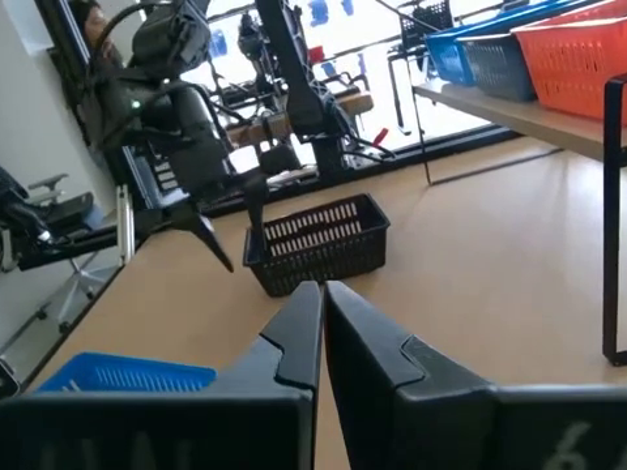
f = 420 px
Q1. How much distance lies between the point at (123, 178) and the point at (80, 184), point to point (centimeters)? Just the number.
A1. 298.9

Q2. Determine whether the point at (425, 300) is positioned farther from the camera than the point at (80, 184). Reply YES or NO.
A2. NO

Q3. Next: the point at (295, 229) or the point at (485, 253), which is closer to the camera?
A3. point at (485, 253)

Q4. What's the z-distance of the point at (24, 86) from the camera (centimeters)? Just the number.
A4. 303.0

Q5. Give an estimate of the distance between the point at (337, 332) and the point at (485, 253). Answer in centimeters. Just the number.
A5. 39.6

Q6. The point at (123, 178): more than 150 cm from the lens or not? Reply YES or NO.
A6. NO

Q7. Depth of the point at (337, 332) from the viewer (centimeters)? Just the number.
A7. 8.8

